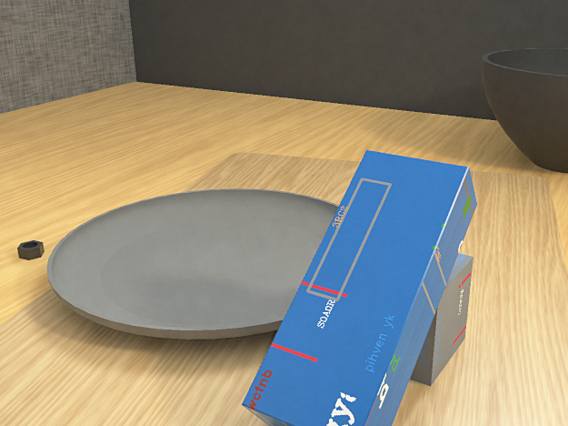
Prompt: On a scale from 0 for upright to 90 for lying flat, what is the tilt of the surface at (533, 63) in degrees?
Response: 10°

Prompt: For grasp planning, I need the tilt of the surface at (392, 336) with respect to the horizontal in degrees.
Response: 38°

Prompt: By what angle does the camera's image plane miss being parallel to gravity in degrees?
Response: 22°

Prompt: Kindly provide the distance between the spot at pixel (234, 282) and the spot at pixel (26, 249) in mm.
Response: 131 millimetres

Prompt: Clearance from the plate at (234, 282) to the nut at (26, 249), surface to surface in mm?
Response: 19 millimetres

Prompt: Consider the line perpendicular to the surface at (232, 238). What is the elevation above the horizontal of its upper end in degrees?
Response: 90°

